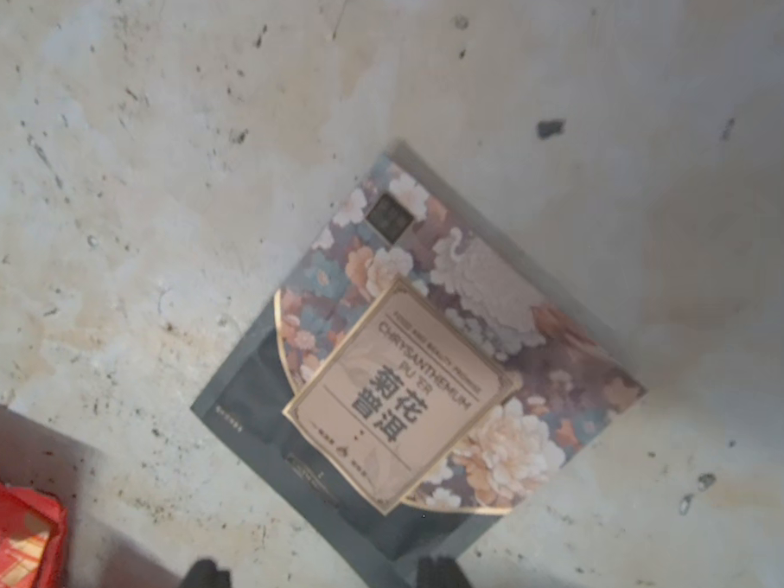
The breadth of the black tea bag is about 8.7 centimetres.
